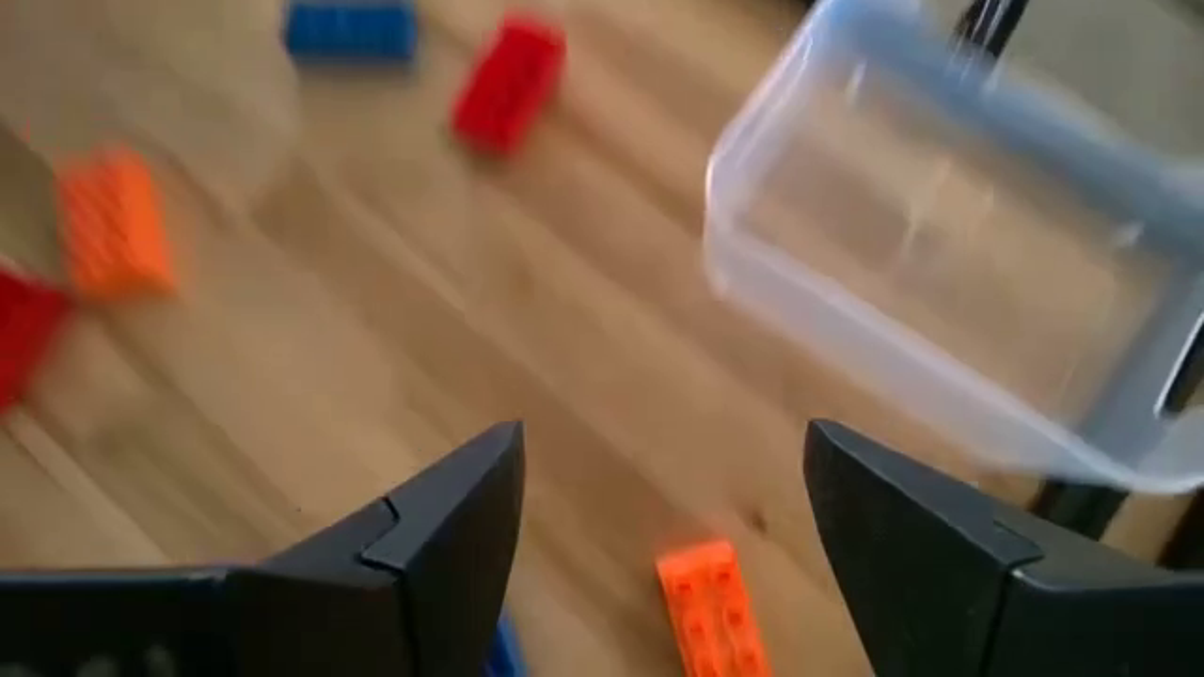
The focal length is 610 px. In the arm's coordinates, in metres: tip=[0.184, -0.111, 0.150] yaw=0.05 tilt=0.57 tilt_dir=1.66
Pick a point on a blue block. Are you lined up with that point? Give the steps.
Blue block: at (335, 31)
Where the gripper would land: (648, 461)
Error right in the image ≈ -0.155 m
Error up in the image ≈ 0.210 m
Image right, in the arm's axes = (cos(yaw), sin(yaw)) = (cos(0.05), sin(0.05)) = (0.999, 0.050)
Image up, in the arm's axes = (-sin(yaw), cos(yaw)) = (-0.050, 0.999)
Move = error right × image right + error up × image up = -0.155 × (0.999, 0.050) + 0.210 × (-0.050, 0.999) = (-0.165, 0.202) m
Target = tip + move = (0.184, -0.111) + (-0.165, 0.202) = (0.019, 0.091) m
Length of the move = √((-0.165)² + 0.202²) = 0.261 m
Lined up (within 0.02 m)? 0.261 ≥ 0.02, so no
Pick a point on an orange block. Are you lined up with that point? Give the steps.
Orange block: at (115, 237)
Where the gripper would land: (648, 461)
Error right in the image ≈ -0.242 m
Error up in the image ≈ 0.098 m
Image right, in the arm's axes = (cos(yaw), sin(yaw)) = (cos(0.05), sin(0.05)) = (0.999, 0.050)
Image up, in the arm's axes = (-sin(yaw), cos(yaw)) = (-0.050, 0.999)
Move = error right × image right + error up × image up = -0.242 × (0.999, 0.050) + 0.098 × (-0.050, 0.999) = (-0.247, 0.086) m
Target = tip + move = (0.184, -0.111) + (-0.247, 0.086) = (-0.063, -0.025) m
Length of the move = √((-0.247)² + 0.086²) = 0.262 m
Lined up (within 0.02 m)? 0.262 ≥ 0.02, so no
